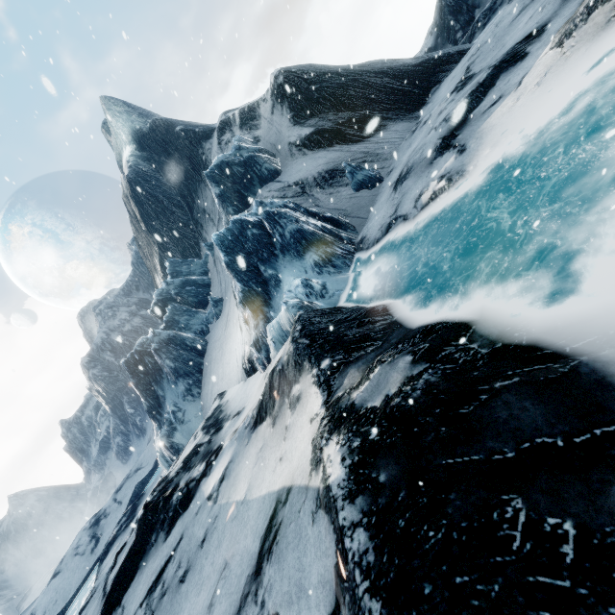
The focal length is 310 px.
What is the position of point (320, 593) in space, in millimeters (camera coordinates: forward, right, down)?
(2936, 124, 2729)

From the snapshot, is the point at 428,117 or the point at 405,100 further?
the point at 405,100

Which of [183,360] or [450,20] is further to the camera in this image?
[450,20]

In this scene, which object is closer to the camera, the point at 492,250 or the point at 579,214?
the point at 579,214

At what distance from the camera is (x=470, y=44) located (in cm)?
2033

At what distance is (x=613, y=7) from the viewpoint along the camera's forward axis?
630 cm

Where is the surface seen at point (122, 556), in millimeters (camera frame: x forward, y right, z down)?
(10953, -6589, 8882)

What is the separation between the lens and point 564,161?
5.39 m

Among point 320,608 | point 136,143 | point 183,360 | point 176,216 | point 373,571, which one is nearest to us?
point 373,571

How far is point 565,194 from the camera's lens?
4895 millimetres

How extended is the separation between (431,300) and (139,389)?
24.2 metres

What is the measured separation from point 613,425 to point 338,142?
2062 cm

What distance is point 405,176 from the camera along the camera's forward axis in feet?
39.0

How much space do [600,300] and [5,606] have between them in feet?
323

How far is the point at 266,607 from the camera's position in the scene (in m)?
3.57

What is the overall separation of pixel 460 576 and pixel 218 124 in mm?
35999

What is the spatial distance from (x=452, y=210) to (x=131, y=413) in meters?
67.4

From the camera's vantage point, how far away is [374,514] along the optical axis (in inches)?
112

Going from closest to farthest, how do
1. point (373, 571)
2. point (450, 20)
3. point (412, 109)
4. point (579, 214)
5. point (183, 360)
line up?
point (373, 571), point (579, 214), point (412, 109), point (183, 360), point (450, 20)

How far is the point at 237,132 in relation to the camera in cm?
2845

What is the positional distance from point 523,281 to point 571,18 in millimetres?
8026

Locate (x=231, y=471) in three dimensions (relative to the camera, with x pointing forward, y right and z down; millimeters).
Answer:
(8555, -2125, 4558)

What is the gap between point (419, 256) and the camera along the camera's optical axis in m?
8.25
